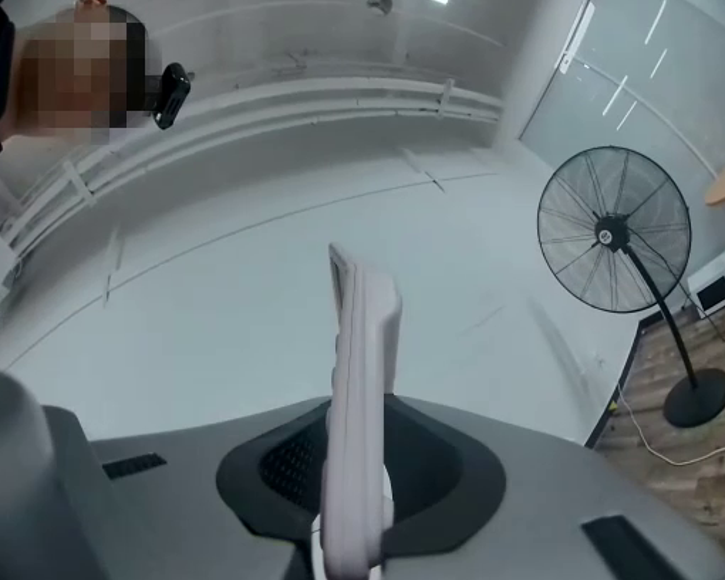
**Question:** Verify: the spot at [270, 374] has smaller depth from the camera than the spot at [519, 327].
**Answer:** Yes

**Question:** farther from camera: the spot at [522, 361] or the spot at [540, 300]?
**Answer:** The spot at [540, 300]

**Question:** Give the depth of the spot at [272, 188] relative to the camera.
**Answer:** Roughly 134.9 centimetres

**Question:** Straight-line distance, the spot at [250, 107] to the spot at [522, 361]?
**Answer:** Roughly 219.0 centimetres

**Question:** Distance of the spot at [476, 304] from the lens?
**Answer:** Roughly 105.2 centimetres

